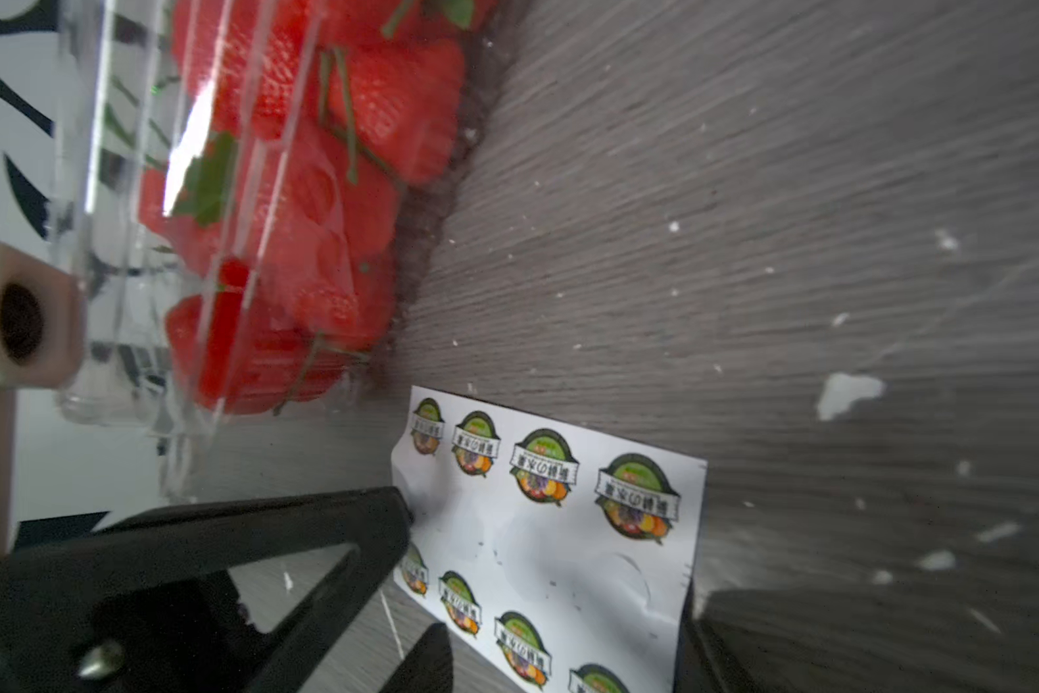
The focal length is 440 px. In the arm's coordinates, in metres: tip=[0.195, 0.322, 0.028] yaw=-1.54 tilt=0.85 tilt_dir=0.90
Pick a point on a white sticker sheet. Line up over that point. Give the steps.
White sticker sheet: at (548, 573)
Going straight down, the gripper lands at: (578, 642)
Error right in the picture: about -0.022 m
Error up in the picture: about 0.005 m
Picture right, in the arm's axes = (cos(yaw), sin(yaw)) = (cos(-1.54), sin(-1.54)) = (0.031, -1.000)
Picture up, in the arm's axes = (-sin(yaw), cos(yaw)) = (1.000, 0.031)
Move = error right * picture right + error up * picture up = -0.022 * (0.031, -1.000) + 0.005 * (1.000, 0.031) = (0.004, 0.022) m
New position = tip + move = (0.195, 0.322) + (0.004, 0.022) = (0.199, 0.344) m
Distance to move = sqrt(0.004^2 + 0.022^2) = 0.022 m
Lined up before the move (within 0.02 m)? 0.022 >= 0.02, so no
